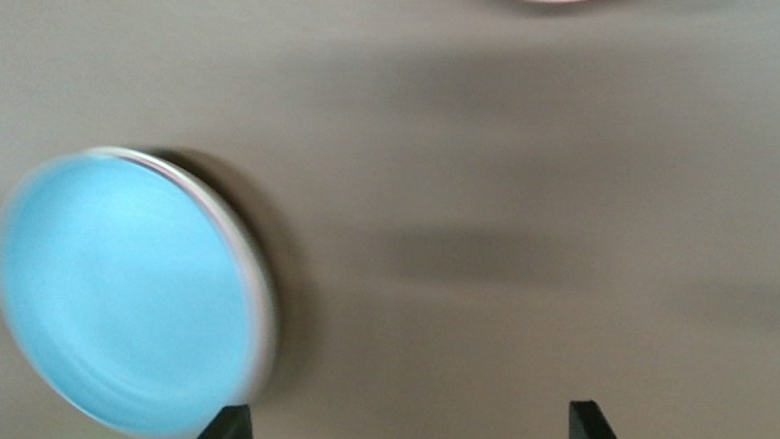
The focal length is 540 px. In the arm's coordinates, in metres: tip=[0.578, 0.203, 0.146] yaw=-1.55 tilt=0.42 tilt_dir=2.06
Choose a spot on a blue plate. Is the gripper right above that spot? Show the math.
Blue plate: pixel (136, 297)
Going straight down, the gripper lands at: (525, 248)
Gap right in the image ≈ -0.271 m
Gap up in the image ≈ -0.063 m
Image right, in the arm's axes = (cos(yaw), sin(yaw)) = (cos(-1.55), sin(-1.55)) = (0.021, -1.000)
Image up, in the arm's axes = (-sin(yaw), cos(yaw)) = (1.000, 0.021)
Move = gap right × image right + gap up × image up = -0.271 × (0.021, -1.000) + (-0.063) × (1.000, 0.021) = (-0.069, 0.270) m
Target = tip + move = (0.578, 0.203) + (-0.069, 0.270) = (0.509, 0.473) m
Length of the move = √((-0.069)² + 0.270²) = 0.279 m
Lined up (within 0.02 m)? 0.279 ≥ 0.02, so no
